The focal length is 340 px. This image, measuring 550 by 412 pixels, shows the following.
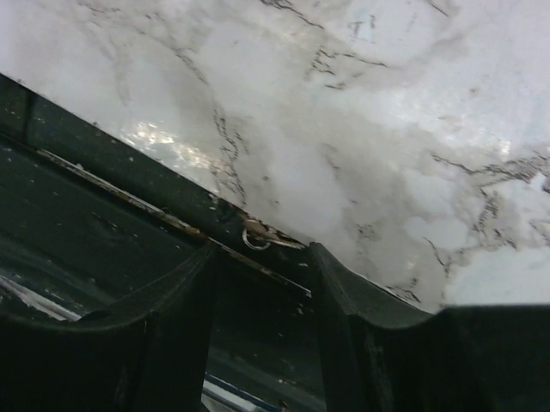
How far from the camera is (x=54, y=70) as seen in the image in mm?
140

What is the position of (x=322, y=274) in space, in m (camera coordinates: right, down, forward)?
(0.014, 0.021, 0.108)

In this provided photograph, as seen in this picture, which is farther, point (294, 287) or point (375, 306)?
point (294, 287)

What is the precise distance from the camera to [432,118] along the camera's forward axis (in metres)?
0.134

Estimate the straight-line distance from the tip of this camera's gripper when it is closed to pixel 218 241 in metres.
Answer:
0.024

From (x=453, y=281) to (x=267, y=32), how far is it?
0.434 ft

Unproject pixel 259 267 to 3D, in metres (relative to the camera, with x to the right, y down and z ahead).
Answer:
(-0.009, 0.028, 0.159)

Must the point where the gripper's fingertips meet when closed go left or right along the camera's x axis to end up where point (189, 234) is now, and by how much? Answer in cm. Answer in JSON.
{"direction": "left", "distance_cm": 3.6}

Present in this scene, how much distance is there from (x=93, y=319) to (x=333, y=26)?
0.413ft

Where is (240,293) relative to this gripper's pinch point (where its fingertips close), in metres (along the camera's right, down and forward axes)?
(-0.012, 0.021, 0.012)

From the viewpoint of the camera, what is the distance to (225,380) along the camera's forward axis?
0.171m

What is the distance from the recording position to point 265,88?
136mm

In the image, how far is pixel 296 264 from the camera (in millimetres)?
158

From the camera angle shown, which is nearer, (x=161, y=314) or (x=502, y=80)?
(x=161, y=314)

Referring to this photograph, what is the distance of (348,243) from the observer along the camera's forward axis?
14.9cm

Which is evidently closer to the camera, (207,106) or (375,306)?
(375,306)

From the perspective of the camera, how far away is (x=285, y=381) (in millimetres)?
170

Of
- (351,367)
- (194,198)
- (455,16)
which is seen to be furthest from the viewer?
(194,198)

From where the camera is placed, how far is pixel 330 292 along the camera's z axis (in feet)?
0.305

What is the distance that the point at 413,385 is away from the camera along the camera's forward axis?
0.047 metres

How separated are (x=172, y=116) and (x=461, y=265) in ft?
0.462

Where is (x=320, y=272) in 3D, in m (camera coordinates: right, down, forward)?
(0.014, 0.021, 0.112)

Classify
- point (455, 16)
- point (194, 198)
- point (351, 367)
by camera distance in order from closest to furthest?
point (351, 367)
point (455, 16)
point (194, 198)

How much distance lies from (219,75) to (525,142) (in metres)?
0.126

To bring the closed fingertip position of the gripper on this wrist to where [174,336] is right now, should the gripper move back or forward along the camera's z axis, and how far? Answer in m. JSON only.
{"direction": "back", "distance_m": 0.063}

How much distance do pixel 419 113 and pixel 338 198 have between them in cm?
4.7

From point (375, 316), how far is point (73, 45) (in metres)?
0.153
